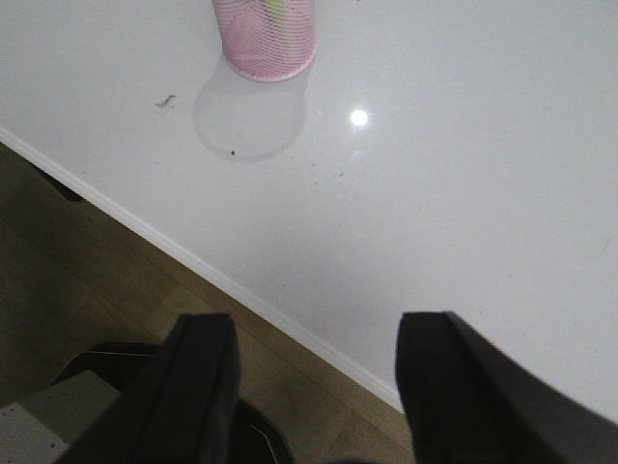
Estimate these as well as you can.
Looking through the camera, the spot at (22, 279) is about 117.5 centimeters away.
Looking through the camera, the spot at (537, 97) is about 39.2 centimeters away.
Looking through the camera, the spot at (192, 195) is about 36.5 centimeters away.
